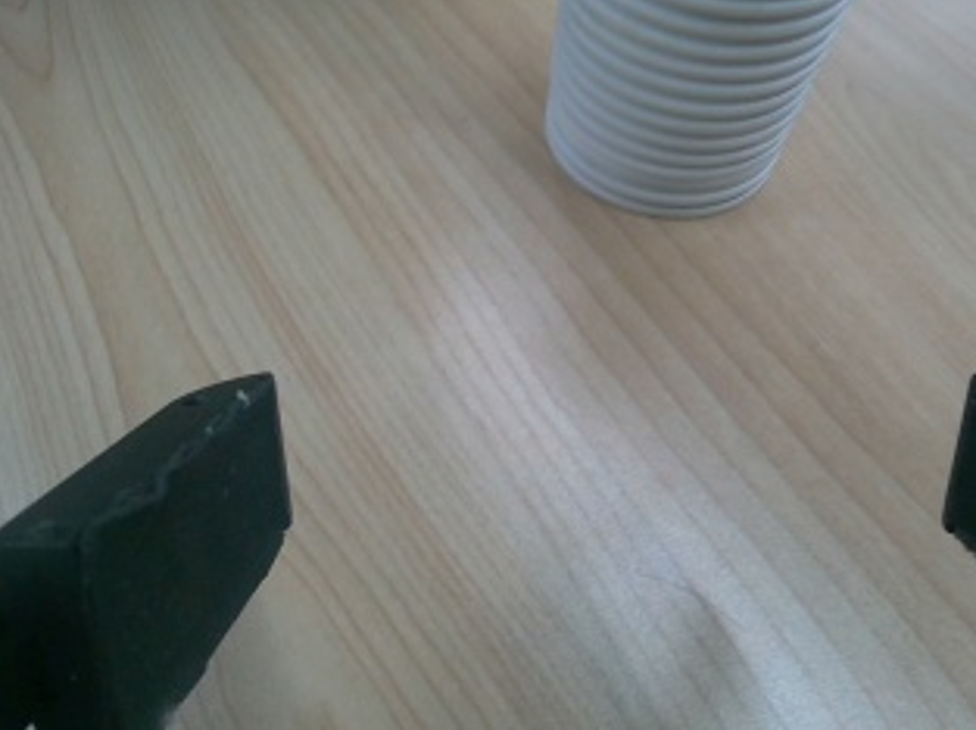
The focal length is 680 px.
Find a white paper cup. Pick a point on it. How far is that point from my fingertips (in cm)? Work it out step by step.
Where the fingertips would meet: pixel (607, 394), depth ≈ 11.2 cm
White paper cup: pixel (684, 60), depth ≈ 15.4 cm
Ahead = object depth - fingertip depth = 15.4 - 11.2 = 4.2 cm
Right of the fingertips ≈ 2.1 cm
Down from the fingertips ≈ -7.3 cm
Total distance = √(ahead² + right² + down²) = √(4.2² + 2.1² + (-7.3)²) = 8.7 cm
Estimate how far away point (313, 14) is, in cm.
23.6
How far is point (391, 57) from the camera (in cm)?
22.7
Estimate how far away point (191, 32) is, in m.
0.226
